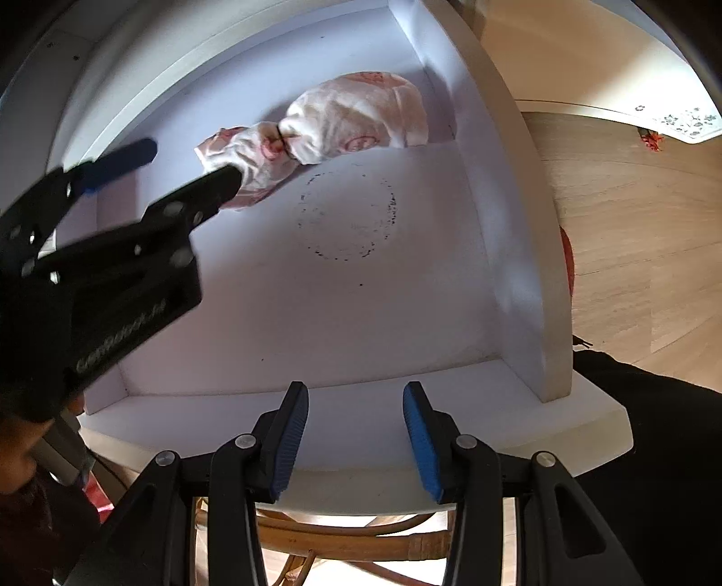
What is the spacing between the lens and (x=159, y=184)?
0.644 ft

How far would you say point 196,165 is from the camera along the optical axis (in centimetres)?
18.7

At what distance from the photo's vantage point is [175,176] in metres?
0.19
